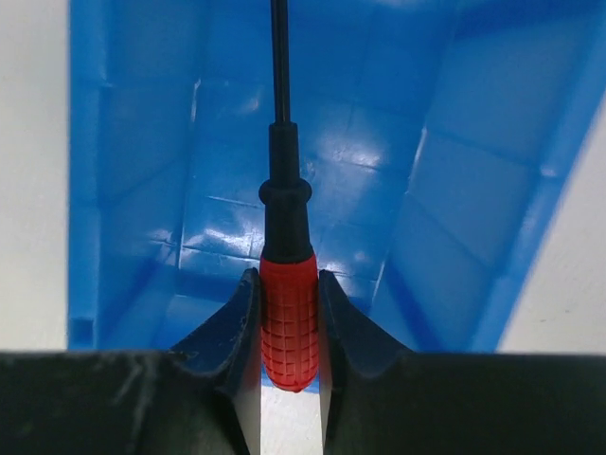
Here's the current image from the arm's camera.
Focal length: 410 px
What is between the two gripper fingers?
A red textured handle
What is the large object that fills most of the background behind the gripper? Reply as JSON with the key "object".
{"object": "blue plastic bin"}
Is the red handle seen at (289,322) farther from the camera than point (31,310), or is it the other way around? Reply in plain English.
Looks like point (31,310).
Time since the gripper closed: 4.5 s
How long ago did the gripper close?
The gripper closed 4.5 seconds ago.
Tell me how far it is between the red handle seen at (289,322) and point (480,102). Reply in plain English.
About 12.2 centimeters apart.
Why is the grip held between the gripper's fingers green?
The grip between the fingers is red, not green.
